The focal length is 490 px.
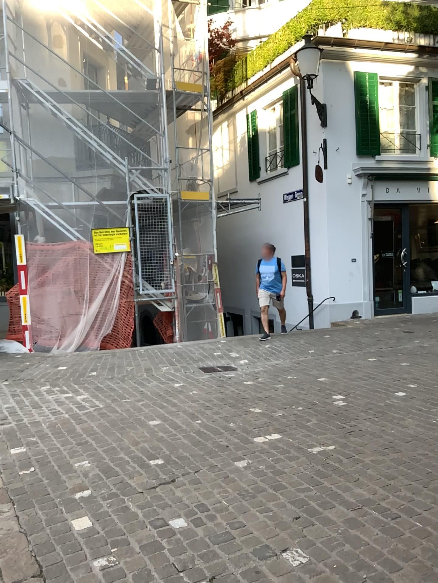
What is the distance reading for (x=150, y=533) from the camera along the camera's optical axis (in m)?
2.40

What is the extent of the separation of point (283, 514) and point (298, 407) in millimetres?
1943

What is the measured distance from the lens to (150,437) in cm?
376

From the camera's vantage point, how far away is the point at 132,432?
3887 mm

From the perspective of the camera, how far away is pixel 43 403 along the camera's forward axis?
489cm

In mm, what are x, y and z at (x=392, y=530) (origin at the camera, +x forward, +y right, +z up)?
(2303, 826, -1165)

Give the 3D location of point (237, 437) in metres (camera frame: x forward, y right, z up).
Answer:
(3.68, 0.15, -1.15)

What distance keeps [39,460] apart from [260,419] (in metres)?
1.76

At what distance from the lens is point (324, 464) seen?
122 inches

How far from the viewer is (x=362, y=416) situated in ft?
13.3

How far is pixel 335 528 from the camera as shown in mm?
2355

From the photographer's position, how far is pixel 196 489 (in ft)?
9.33

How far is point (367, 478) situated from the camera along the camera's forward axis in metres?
2.88

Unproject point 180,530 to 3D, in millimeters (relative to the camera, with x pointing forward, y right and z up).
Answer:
(2408, -187, -1218)
